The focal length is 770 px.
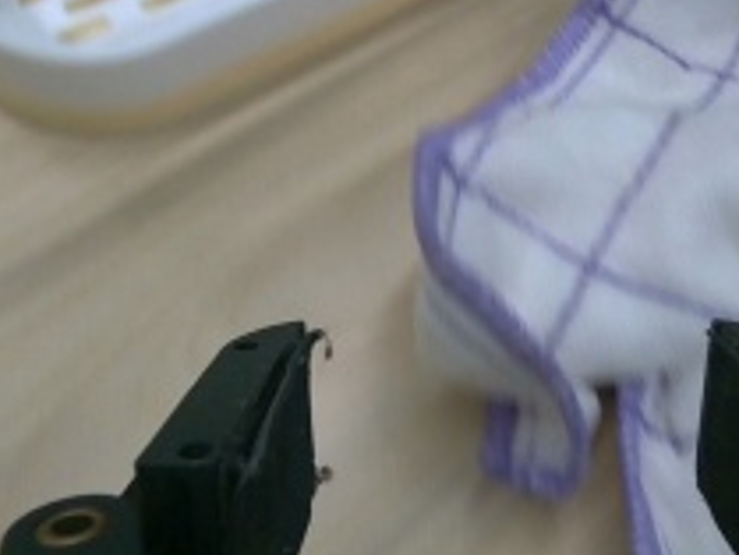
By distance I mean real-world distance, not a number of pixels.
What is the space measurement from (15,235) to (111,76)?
0.041 m

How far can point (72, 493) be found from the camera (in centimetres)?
15.0

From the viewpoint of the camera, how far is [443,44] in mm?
227

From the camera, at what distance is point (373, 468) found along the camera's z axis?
15.6cm

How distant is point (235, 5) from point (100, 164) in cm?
5.0

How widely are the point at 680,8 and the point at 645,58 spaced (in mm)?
18

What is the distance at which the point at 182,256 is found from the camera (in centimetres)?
18.0

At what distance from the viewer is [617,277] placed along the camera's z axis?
142mm

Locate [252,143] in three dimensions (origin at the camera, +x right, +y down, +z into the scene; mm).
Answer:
(-29, -34, 200)

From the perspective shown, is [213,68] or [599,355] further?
[213,68]

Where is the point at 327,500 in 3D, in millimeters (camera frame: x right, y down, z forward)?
(-8, 44, 152)

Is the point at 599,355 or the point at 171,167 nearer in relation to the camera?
the point at 599,355

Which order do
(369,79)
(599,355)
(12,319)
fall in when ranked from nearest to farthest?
1. (599,355)
2. (12,319)
3. (369,79)

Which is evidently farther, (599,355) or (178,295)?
(178,295)

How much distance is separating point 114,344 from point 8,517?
1.54 inches

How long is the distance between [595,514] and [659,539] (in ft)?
0.053

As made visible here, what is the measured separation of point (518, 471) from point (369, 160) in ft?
0.291

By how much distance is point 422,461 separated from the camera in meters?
0.158

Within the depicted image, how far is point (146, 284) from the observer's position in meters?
0.176

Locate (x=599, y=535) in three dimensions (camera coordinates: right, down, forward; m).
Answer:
(0.047, 0.053, 0.152)

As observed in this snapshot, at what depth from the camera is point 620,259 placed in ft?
0.475

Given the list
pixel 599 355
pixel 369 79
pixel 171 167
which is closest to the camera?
pixel 599 355

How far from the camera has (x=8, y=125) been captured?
0.197 m
